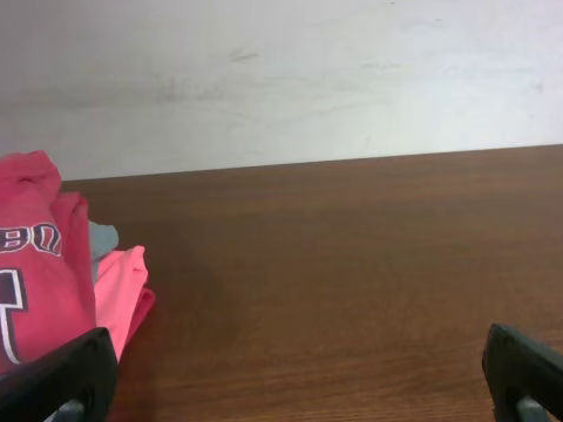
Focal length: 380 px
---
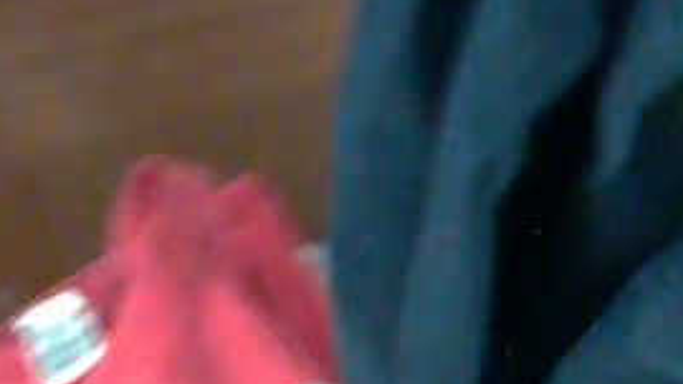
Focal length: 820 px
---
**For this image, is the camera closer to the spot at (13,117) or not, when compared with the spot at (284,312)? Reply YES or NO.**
NO

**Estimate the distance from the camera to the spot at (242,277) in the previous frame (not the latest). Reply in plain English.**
The spot at (242,277) in the previous frame (not the latest) lies at roughly 0.384 m from the camera.

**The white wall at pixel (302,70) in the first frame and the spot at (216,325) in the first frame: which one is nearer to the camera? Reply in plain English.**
Of the white wall at pixel (302,70) in the first frame and the spot at (216,325) in the first frame, the shallower in depth is the spot at (216,325) in the first frame.

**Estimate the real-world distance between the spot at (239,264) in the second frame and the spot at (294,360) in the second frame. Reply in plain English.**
A straight line from the spot at (239,264) in the second frame to the spot at (294,360) in the second frame would be 0.056 m long.

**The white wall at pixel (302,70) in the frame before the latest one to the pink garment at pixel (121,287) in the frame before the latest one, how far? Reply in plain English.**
Measured in 3D, the distance from the white wall at pixel (302,70) in the frame before the latest one to the pink garment at pixel (121,287) in the frame before the latest one is 0.392 m.

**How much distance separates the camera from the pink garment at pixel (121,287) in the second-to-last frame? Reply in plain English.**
From where the picture was taken, the pink garment at pixel (121,287) in the second-to-last frame is about 0.333 m away.

